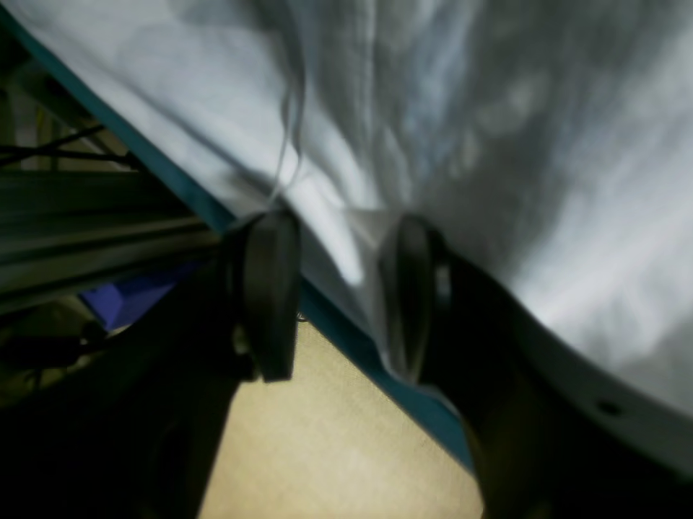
Operator: Estimate the extra distance from the camera to the point at <266, 316> compared with the point at <521, 376>.
Robot: About 2.1 centimeters.
Operator: From the camera, how far is the point at <212, 421>?
Robot: About 8.3 centimeters.
Operator: Find the depth of the point at <203, 451>.
Robot: About 8.0 centimeters.
Operator: Guess how far the point at <195, 469> is from the lens.
Robot: About 7.7 centimeters.
Operator: How far is the point at <506, 445> from where the picture was taken?
Robot: About 7.0 centimeters.
Operator: Let me check the distance from the point at <521, 376> to the point at <266, 316>.
Robot: About 5.1 centimeters.
Operator: Need depth of the point at <552, 370> from the camera.
Robot: About 6.2 centimeters.
